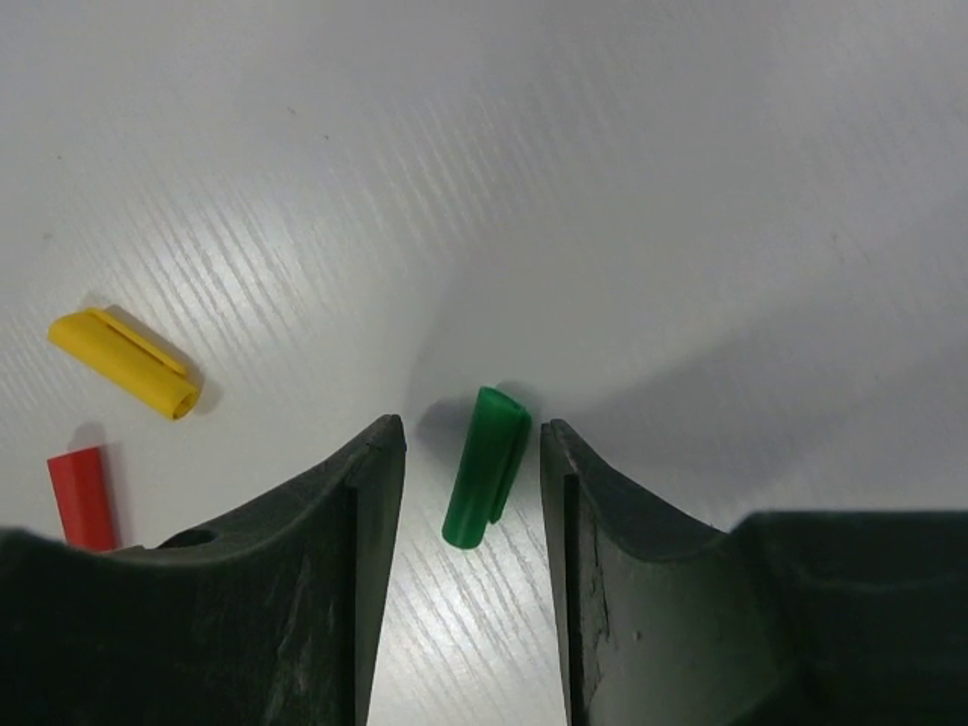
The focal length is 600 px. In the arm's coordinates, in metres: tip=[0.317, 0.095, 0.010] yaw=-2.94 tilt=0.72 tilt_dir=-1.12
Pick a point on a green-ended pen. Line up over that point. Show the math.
Green-ended pen: pixel (495, 445)
Going straight down, the gripper lands at: (483, 425)
Gap right in the picture ≈ 0.004 m
Gap up in the picture ≈ -0.004 m
Picture right, in the arm's axes = (cos(yaw), sin(yaw)) = (cos(-2.94), sin(-2.94)) = (-0.980, -0.200)
Picture up, in the arm's axes = (-sin(yaw), cos(yaw)) = (0.200, -0.980)
Move = gap right · picture right + gap up · picture up = 0.004 · (-0.980, -0.200) + (-0.004) · (0.200, -0.980) = (-0.005, 0.003) m
New position = tip + move = (0.317, 0.095) + (-0.005, 0.003) = (0.312, 0.098) m
Length of the move = √((-0.005)² + 0.003²) = 0.006 m
Already lined up (within 0.02 m)? 0.006 < 0.02, so yes
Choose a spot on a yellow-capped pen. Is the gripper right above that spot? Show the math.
Yellow-capped pen: pixel (88, 333)
Going straight down, the gripper lands at: (483, 425)
Gap right in the picture ≈ -0.108 m
Gap up in the picture ≈ 0.021 m
Picture right, in the arm's axes = (cos(yaw), sin(yaw)) = (cos(-2.94), sin(-2.94)) = (-0.980, -0.200)
Picture up, in the arm's axes = (-sin(yaw), cos(yaw)) = (0.200, -0.980)
Move = gap right · picture right + gap up · picture up = -0.108 · (-0.980, -0.200) + 0.021 · (0.200, -0.980) = (0.110, 0.001) m
New position = tip + move = (0.317, 0.095) + (0.110, 0.001) = (0.427, 0.096) m
Length of the move = √(0.110² + 0.001²) = 0.110 m
Lined up (within 0.02 m)? 0.110 ≥ 0.02, so no
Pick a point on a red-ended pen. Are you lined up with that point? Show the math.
Red-ended pen: pixel (76, 472)
Going straight down, the gripper lands at: (483, 425)
Gap right in the picture ≈ -0.117 m
Gap up in the picture ≈ -0.020 m
Picture right, in the arm's axes = (cos(yaw), sin(yaw)) = (cos(-2.94), sin(-2.94)) = (-0.980, -0.200)
Picture up, in the arm's axes = (-sin(yaw), cos(yaw)) = (0.200, -0.980)
Move = gap right · picture right + gap up · picture up = -0.117 · (-0.980, -0.200) + (-0.020) · (0.200, -0.980) = (0.111, 0.043) m
New position = tip + move = (0.317, 0.095) + (0.111, 0.043) = (0.428, 0.138) m
Length of the move = √(0.111² + 0.043²) = 0.119 m
Lined up (within 0.02 m)? 0.119 ≥ 0.02, so no
